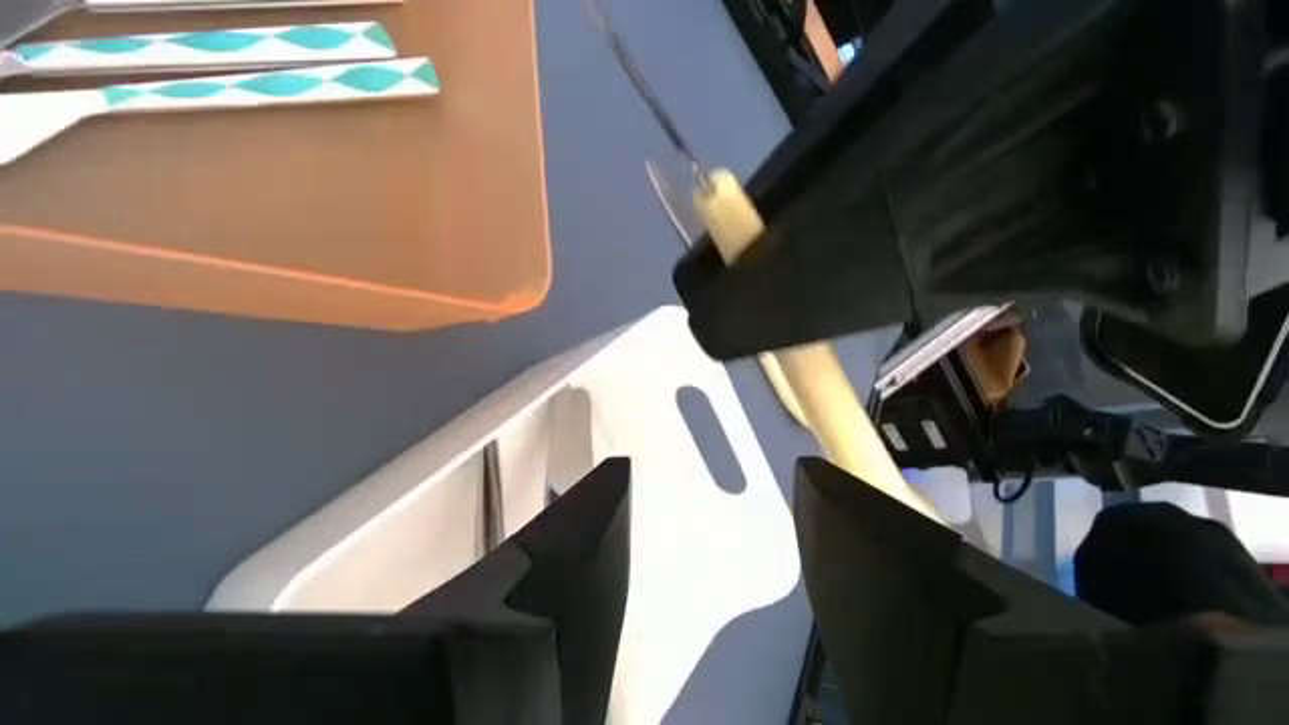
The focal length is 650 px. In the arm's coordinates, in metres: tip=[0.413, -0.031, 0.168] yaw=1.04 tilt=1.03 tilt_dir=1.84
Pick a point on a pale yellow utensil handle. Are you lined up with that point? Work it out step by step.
Pale yellow utensil handle: at (838, 423)
Going straight down, the gripper lands at: (328, 528)
Gap right in the picture ≈ 0.032 m
Gap up in the picture ≈ 0.014 m
Picture right, in the arm's axes = (cos(yaw), sin(yaw)) = (cos(1.04), sin(1.04)) = (0.506, 0.862)
Picture up, in the arm's axes = (-sin(yaw), cos(yaw)) = (-0.862, 0.506)
Move = gap right × picture right + gap up × picture up = 0.032 × (0.506, 0.862) + 0.014 × (-0.862, 0.506) = (0.004, 0.035) m
Goal = tip + move = (0.413, -0.031) + (0.004, 0.035) = (0.417, 0.004) m
Length of the move = √(0.004² + 0.035²) = 0.035 m
Lined up (within 0.02 m)? 0.035 ≥ 0.02, so no
